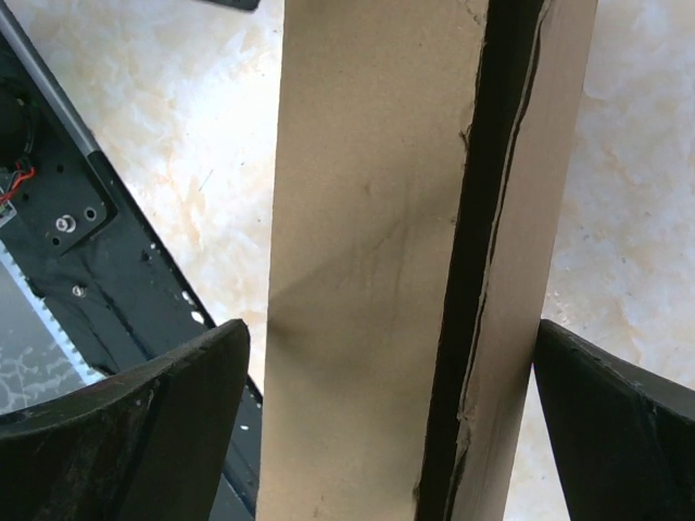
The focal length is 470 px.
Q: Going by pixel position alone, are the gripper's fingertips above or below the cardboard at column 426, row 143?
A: Below.
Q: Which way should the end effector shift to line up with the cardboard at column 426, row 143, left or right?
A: Right.
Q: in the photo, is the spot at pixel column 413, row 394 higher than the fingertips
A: No.
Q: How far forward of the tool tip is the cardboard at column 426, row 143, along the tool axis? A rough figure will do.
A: 0.02 m.
